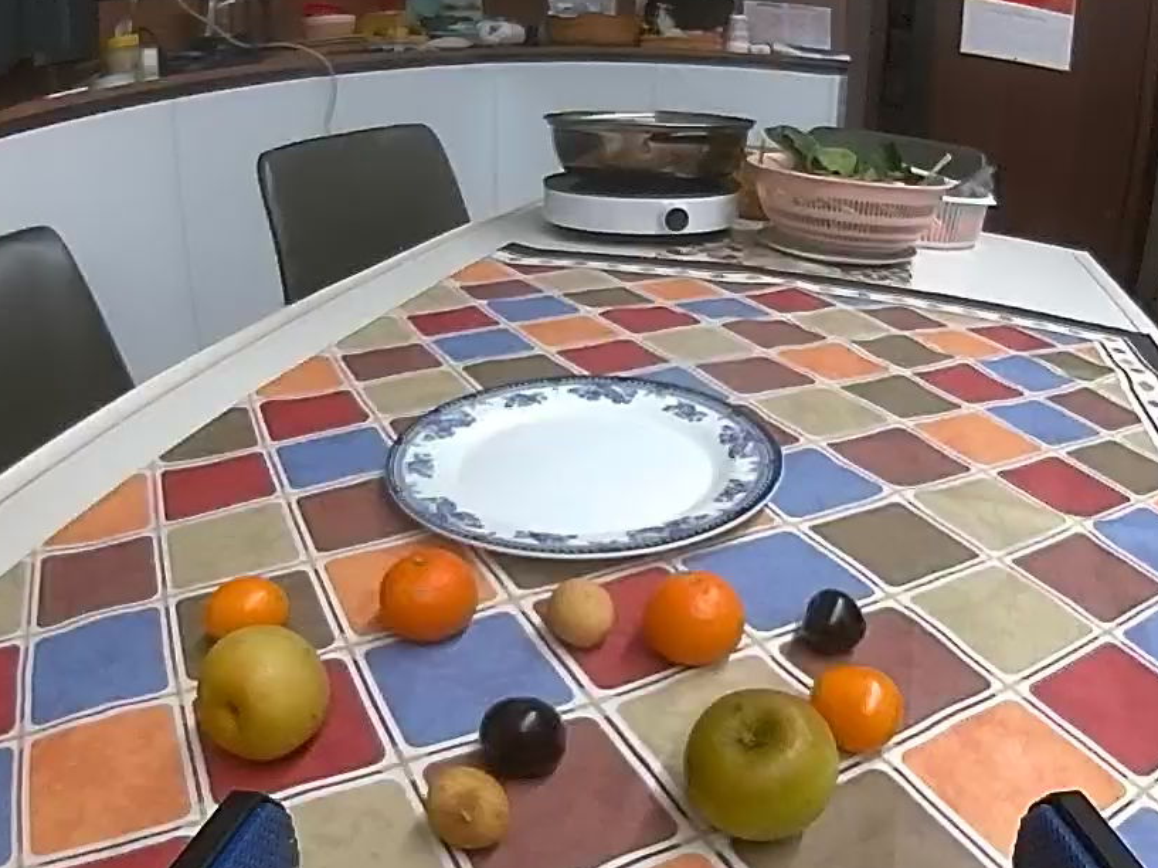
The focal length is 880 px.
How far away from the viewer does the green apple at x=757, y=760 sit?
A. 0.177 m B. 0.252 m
B. 0.252 m
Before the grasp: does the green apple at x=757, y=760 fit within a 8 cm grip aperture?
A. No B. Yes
B. Yes
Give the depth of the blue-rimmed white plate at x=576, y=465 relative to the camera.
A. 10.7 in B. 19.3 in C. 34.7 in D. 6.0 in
B. 19.3 in
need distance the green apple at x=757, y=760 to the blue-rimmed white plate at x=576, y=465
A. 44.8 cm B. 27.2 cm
B. 27.2 cm
